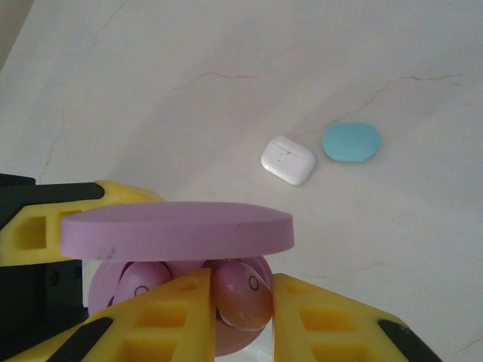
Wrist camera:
Q: Camera-wise, the object at 137,280 or the closed white charging case at 287,159, which is closer?
A: The object at 137,280.
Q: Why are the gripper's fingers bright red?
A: The gripper's fingers are yellow with black parts, not red.
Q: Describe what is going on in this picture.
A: A yellow and black gripper is near a purple object with a flat top and rounded pieces inside or beneath it, seen close to the camera. Beyond it, a small white case and a light blue oval item rest side by side on a pale surface with thin, crack-like veins.
Q: Would the closed white charging case at 287,159 go between two walls 1 inch apart?
A: No.
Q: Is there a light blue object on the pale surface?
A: Yes, there is.
